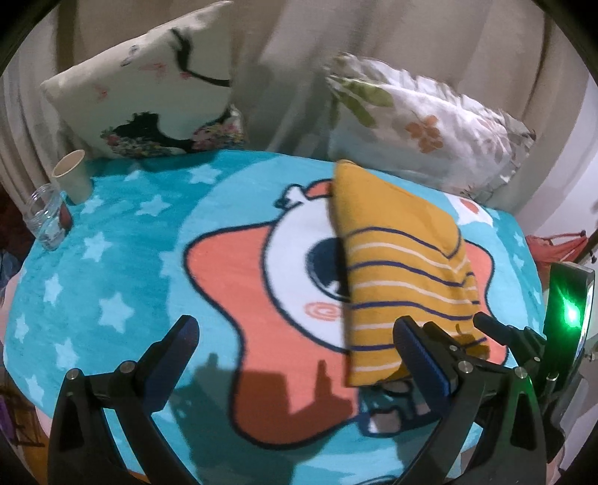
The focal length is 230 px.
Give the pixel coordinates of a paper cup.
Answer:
(73, 175)

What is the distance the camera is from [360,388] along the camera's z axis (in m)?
0.212

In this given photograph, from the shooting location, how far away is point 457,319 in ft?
0.730

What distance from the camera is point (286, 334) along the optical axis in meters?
0.237

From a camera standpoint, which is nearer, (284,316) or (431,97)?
(284,316)

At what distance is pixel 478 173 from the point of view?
0.371 m

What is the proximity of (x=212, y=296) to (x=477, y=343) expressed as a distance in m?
0.333

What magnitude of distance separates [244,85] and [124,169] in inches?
11.00

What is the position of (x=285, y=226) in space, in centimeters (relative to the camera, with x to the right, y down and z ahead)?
(-1.5, -3.1, 31.4)

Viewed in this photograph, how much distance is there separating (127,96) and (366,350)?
0.440 meters

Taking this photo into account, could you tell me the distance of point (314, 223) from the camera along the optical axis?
32.3cm

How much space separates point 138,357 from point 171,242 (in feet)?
0.514

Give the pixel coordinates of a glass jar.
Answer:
(45,216)

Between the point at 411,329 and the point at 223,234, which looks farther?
the point at 223,234

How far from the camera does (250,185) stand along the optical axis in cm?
35.1

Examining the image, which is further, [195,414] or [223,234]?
[223,234]

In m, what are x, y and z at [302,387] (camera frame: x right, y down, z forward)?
(0.006, 0.143, 0.207)

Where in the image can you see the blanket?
[112,261]

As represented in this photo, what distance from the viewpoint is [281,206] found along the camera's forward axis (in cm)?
33.3

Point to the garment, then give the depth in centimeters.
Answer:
(404, 269), 22.6 centimeters

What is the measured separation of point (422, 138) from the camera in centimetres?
33.0
